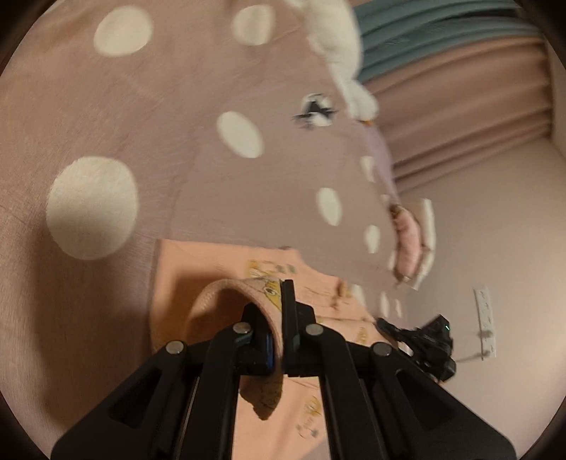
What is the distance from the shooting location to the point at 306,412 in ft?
0.540

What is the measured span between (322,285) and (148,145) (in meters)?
0.232

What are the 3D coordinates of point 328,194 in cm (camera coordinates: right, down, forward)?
(7.6, -6.3, 35.8)

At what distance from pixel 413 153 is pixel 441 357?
135.7cm

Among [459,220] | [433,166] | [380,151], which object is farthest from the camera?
[433,166]

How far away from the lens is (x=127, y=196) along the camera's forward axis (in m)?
0.110

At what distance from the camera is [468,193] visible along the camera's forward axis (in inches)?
42.59

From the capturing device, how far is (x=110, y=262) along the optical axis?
9.1 centimetres

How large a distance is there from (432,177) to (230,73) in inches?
63.55

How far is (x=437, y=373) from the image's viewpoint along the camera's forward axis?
0.714ft

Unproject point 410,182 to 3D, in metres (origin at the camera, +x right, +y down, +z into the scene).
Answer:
(0.947, -0.369, 1.391)

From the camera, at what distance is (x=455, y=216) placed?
1.113 m

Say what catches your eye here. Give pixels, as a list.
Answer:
- brown polka-dot bedspread (106,106)
- wall socket (484,318)

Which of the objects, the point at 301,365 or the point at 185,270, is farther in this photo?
the point at 185,270

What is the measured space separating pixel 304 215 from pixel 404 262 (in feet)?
1.618

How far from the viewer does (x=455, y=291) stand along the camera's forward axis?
93.4cm

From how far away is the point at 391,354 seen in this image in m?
0.062

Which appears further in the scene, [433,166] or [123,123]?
[433,166]
